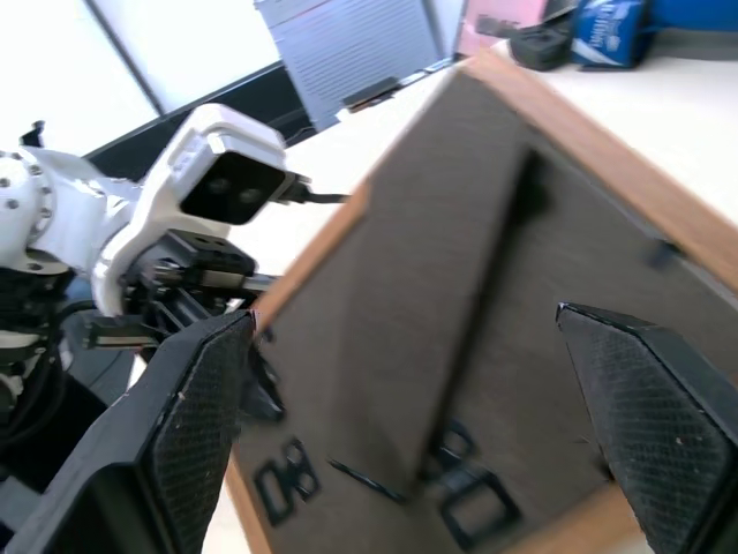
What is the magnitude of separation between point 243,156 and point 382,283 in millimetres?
83

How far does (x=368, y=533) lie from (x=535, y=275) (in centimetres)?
9.3

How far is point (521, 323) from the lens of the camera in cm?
12.4

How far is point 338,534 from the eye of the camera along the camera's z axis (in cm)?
14.5

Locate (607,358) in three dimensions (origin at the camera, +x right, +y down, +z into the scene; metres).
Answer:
(0.045, 0.015, 0.083)

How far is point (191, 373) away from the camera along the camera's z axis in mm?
70

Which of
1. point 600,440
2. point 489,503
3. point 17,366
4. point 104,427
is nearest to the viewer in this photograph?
point 104,427

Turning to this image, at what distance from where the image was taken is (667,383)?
0.217 ft

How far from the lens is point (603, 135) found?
0.123 metres

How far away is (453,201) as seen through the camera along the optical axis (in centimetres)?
14.1

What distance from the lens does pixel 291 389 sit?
169 mm

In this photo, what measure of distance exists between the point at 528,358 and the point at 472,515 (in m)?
0.046

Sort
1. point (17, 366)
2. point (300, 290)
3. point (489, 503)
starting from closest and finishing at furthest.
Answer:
point (489, 503)
point (300, 290)
point (17, 366)

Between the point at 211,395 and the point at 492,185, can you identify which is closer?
the point at 211,395

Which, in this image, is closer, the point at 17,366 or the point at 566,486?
the point at 566,486

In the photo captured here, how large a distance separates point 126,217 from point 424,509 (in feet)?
0.646

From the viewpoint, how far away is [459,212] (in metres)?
0.139

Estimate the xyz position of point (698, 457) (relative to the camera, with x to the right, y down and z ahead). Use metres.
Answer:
(0.045, 0.024, 0.061)

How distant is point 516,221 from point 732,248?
0.049 meters

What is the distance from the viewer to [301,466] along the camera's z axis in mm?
160

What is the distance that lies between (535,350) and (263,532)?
0.119 m

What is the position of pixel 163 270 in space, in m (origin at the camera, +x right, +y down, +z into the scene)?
(-0.084, -0.002, 0.191)

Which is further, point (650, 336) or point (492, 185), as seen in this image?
point (492, 185)
